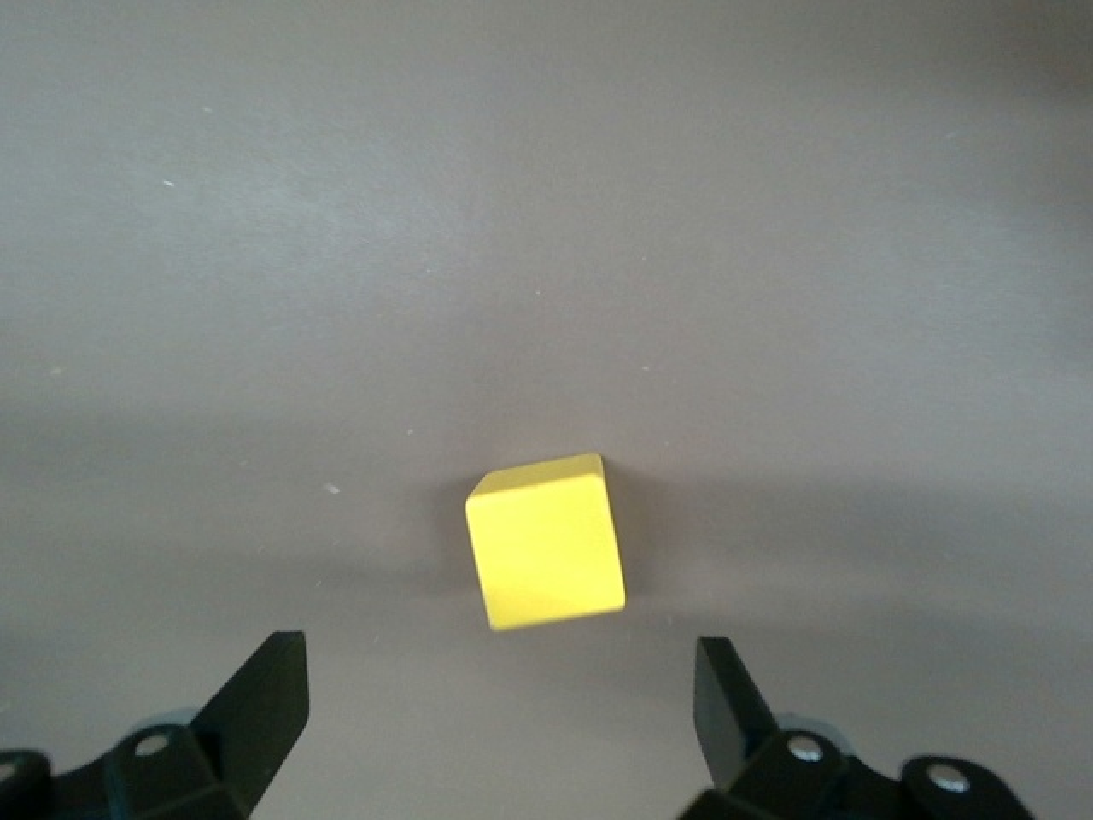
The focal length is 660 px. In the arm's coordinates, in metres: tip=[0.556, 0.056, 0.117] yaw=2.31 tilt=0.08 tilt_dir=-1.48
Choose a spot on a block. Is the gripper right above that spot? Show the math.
Block: pixel (547, 542)
Going straight down, the gripper lands at: (531, 568)
Gap right in the image ~ 0.006 m
Gap up in the image ~ 0.009 m
Image right, in the arm's axes = (cos(yaw), sin(yaw)) = (cos(2.31), sin(2.31)) = (-0.674, 0.739)
Image up, in the arm's axes = (-sin(yaw), cos(yaw)) = (-0.739, -0.674)
Move = gap right * image right + gap up * image up = 0.006 * (-0.674, 0.739) + 0.009 * (-0.739, -0.674) = (-0.011, -0.002) m
New position = tip + move = (0.556, 0.056) + (-0.011, -0.002) = (0.545, 0.054) m
Length of the move = sqrt((-0.011)**2 + (-0.002)**2) = 0.011 m
Lined up (within 0.02 m)? 0.011 < 0.02, so yes
